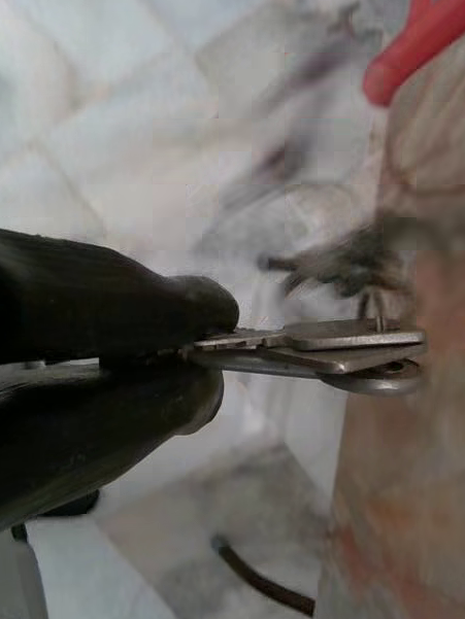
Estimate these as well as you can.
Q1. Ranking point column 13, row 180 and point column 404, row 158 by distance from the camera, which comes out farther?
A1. point column 13, row 180

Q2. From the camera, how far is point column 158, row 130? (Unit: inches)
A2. 26.9

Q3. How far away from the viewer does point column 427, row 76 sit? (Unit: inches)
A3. 16.6

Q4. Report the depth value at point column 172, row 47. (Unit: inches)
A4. 27.2

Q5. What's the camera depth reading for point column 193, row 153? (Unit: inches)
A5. 27.4

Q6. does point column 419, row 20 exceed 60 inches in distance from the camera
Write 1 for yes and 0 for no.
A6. 0

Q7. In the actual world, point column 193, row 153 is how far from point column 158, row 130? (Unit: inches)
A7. 2.6

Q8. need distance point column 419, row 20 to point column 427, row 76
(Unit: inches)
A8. 12.0

